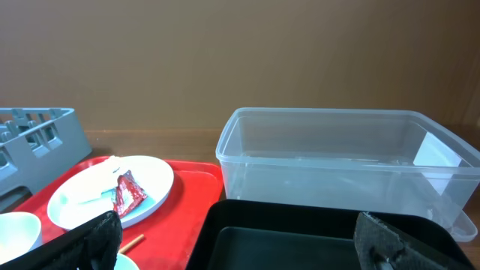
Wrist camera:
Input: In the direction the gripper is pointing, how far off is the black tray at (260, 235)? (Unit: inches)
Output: 6.3 in
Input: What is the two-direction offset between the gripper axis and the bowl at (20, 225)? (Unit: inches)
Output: left by 10.6 in, then down by 6.1 in
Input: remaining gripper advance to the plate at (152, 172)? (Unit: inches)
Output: 11.8 in
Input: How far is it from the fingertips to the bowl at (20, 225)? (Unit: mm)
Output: 347 mm
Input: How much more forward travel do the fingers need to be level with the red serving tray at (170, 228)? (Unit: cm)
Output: 17.6 cm
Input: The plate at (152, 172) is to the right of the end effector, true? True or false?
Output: false
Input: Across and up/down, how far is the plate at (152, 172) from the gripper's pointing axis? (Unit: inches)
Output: left by 6.1 in, then down by 6.8 in
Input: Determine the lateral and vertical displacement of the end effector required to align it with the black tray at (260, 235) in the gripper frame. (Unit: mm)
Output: right by 29 mm, then down by 180 mm
